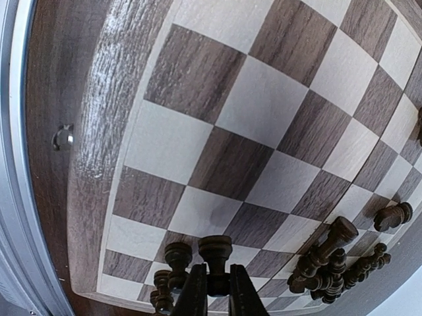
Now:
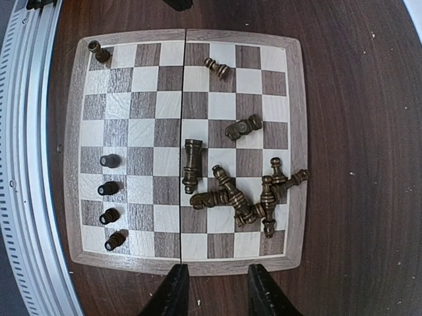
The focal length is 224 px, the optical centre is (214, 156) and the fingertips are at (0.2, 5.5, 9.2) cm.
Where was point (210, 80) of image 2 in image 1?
[409, 137]
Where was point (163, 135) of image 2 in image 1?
[315, 201]
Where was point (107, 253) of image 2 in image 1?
[138, 301]
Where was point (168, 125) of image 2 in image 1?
[332, 187]
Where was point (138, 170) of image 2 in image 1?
[243, 240]
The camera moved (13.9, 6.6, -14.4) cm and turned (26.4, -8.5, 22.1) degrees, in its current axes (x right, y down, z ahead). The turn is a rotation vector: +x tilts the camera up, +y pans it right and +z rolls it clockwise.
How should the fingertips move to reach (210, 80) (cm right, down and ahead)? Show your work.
Match in image 1: (409, 137)
Lens distortion: too large to triangulate
Estimated depth: about 23.6 cm
Right of the camera: about -0.4 cm
Down from the camera: about -8.3 cm
From the fingertips = (right, down, depth) - fingertips = (-0.4, -8.3, 23.6) - (0.2, 5.5, 9.2) = (-0.6, -13.8, 14.4) cm
Between the fingers? no
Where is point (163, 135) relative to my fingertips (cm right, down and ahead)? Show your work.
Match in image 1: (315, 201)
Lens distortion: large, but it mostly cancels out here
Corrected for the turn = (315, 201) rotated by (-26.4, 8.5, -22.1) degrees = (419, 270)
Disparity in x = 419 - 163 = 256 px
Pixels from centre = 419 - 214 = 205 px
Depth = (focal length * move right - pixels from centre * move ahead) / disparity = (224 * 13.9 - 205 * (-14.4)) / 256 = (3113.6 - (-2952)) / 256 = 6065.6 / 256 = 23.7 cm
Right of the camera = (x - centre x) * depth / focal length = (163 - 214) * 23.7 / 224 = -5.4 cm
Down from the camera = (y - centre y) * depth / focal length = (135 - 156) * 23.7 / 224 = -2.2 cm
From the fingertips = (right, down, depth) - fingertips = (-5.4, -2.2, 23.7) - (0.2, 5.5, 9.2) = (-5.6, -7.7, 14.5) cm
Between the fingers? no
